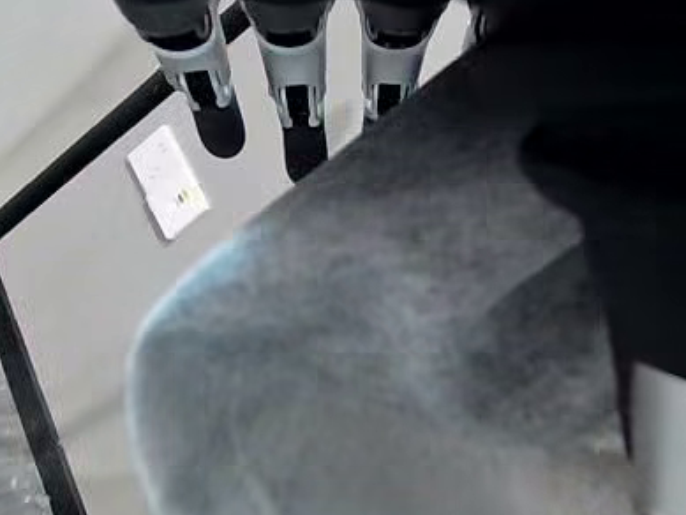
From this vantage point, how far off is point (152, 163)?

around 83.7 cm

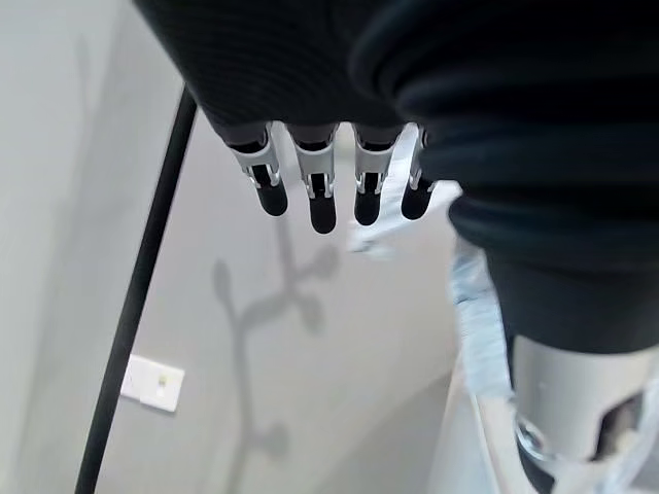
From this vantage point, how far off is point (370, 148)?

around 15.0 cm

